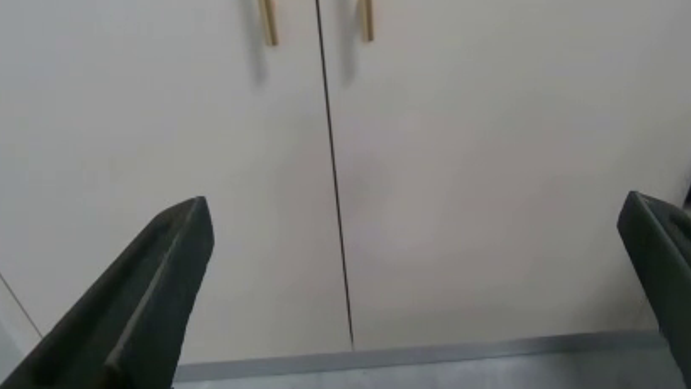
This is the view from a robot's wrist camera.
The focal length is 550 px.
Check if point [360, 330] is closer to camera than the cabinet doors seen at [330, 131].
no
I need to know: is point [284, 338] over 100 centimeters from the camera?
no
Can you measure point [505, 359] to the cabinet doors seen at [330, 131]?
Taking depth into account, point [505, 359] and the cabinet doors seen at [330, 131] are 51.5 centimeters apart.
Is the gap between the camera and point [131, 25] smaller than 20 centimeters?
no
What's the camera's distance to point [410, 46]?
Seen from the camera, point [410, 46] lies at a depth of 51.1 centimeters.
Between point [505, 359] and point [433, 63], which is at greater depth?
Of point [505, 359] and point [433, 63], the camera is farther from point [505, 359].
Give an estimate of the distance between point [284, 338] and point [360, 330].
The 3D distance between point [284, 338] and point [360, 330] comes to 10.3 centimeters.
